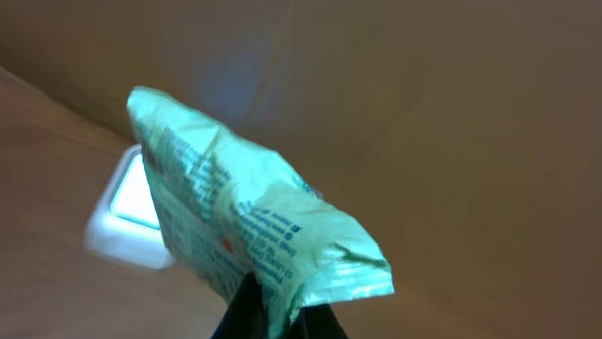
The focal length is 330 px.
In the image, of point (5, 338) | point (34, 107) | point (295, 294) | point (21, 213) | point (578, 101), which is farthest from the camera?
point (34, 107)

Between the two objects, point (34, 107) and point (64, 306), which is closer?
point (64, 306)

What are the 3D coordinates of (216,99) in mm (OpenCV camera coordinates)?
(-104, -87, 407)

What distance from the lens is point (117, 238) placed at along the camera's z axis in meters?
0.409

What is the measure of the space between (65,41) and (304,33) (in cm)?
33.2

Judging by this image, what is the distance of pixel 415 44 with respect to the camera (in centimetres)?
28.9

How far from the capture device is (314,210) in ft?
0.304

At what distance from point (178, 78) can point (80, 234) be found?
22.7 centimetres

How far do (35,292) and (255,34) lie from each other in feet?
1.197

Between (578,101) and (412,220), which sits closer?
(578,101)

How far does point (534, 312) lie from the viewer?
21.15 inches

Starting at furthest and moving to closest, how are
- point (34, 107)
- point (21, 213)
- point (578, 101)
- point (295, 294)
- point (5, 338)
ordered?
1. point (34, 107)
2. point (21, 213)
3. point (5, 338)
4. point (578, 101)
5. point (295, 294)

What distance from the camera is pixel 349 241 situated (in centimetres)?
8.3

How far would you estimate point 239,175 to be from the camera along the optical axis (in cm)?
10.0

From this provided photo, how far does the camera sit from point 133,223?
14.91 inches

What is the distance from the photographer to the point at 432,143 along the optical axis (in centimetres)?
36.1

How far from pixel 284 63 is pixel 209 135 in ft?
0.819

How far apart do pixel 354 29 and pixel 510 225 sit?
31.2 cm

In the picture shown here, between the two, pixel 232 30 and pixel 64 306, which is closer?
pixel 232 30

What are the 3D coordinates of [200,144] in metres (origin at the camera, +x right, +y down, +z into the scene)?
(-0.033, -0.008, 0.109)

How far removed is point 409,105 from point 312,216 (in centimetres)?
27.8

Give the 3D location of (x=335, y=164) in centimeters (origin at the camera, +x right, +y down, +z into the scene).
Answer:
(4.5, -0.6, 43.0)

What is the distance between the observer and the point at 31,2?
39.0 cm
